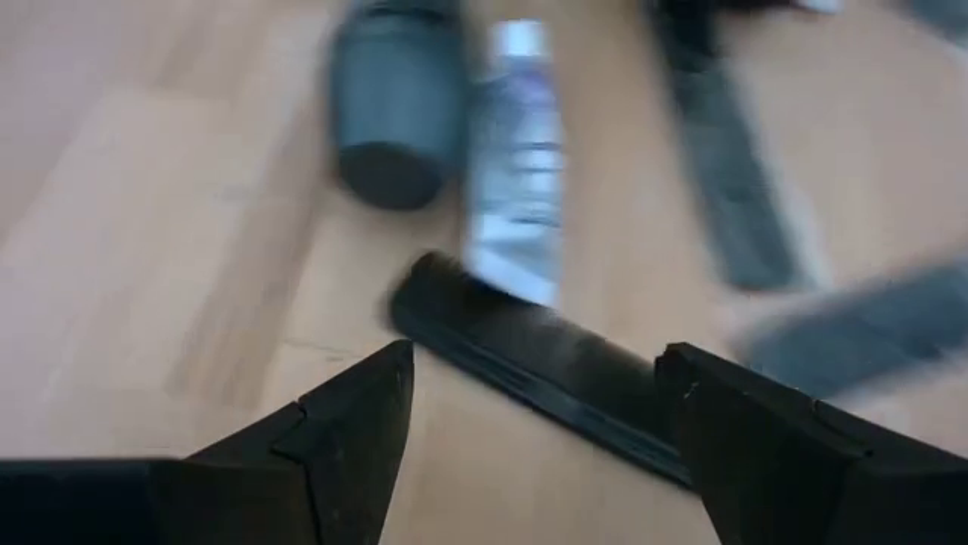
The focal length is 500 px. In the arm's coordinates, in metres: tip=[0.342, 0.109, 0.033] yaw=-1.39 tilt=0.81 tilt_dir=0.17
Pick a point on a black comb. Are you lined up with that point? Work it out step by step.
Black comb: at (530, 356)
Spot straight below the gripper: (521, 396)
Gap right in the picture ≈ 0.003 m
Gap up in the picture ≈ 0.012 m
Picture right, in the arm's axes = (cos(yaw), sin(yaw)) = (cos(-1.39), sin(-1.39)) = (0.180, -0.984)
Picture up, in the arm's axes = (-sin(yaw), cos(yaw)) = (0.984, 0.180)
Move = gap right × picture right + gap up × picture up = 0.003 × (0.180, -0.984) + 0.012 × (0.984, 0.180) = (0.012, -0.001) m
Target = tip + move = (0.342, 0.109) + (0.012, -0.001) = (0.354, 0.108) m
Distance to move = √(0.012² + (-0.001)²) = 0.012 m
Lined up (within 0.02 m)? 0.012 < 0.02, so yes
